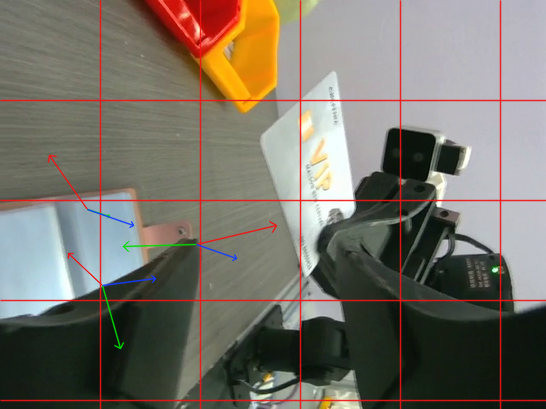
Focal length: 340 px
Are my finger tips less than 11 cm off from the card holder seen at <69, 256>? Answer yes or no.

no

